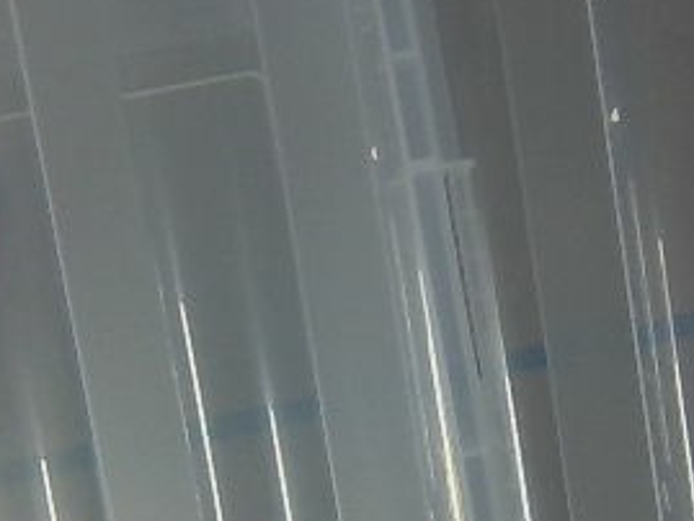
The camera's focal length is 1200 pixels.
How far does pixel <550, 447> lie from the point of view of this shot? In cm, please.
I'd estimate 49.1 cm.

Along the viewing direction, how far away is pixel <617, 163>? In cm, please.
Depth: 49.2 cm.

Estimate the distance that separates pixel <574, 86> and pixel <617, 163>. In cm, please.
It's about 3.6 cm.

